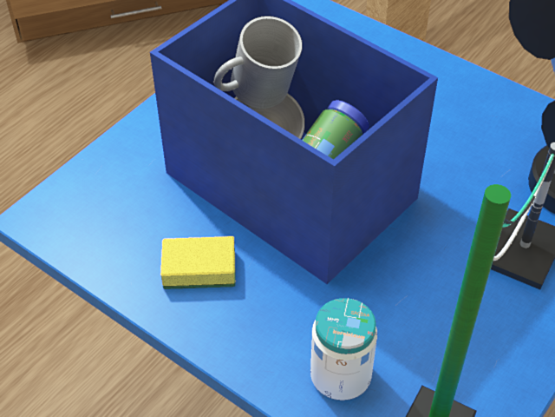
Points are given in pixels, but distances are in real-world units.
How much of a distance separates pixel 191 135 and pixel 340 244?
9.61 inches

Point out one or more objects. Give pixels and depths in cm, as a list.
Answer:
- jar (343,348): 98.8 cm

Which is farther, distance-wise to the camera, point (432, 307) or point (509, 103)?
point (509, 103)

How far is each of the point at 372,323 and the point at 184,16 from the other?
2112 mm

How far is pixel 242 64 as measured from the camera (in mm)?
1176

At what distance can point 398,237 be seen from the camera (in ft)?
4.045

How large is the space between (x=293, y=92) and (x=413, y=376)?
0.458 meters

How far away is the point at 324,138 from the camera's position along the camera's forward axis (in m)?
1.158

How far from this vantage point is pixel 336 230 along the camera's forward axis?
111.3cm

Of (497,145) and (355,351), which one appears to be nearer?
(355,351)

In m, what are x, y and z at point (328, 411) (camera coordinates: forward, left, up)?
(1.061, -0.059, -0.235)

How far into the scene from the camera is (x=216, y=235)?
123.6 cm

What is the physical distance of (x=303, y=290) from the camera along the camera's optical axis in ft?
3.855

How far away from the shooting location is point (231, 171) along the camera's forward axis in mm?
1181

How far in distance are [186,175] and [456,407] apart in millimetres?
487

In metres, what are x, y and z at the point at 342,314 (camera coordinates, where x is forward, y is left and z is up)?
(1.014, -0.073, -0.118)

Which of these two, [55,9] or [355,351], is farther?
[55,9]

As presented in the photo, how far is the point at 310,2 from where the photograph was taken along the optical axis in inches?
62.28
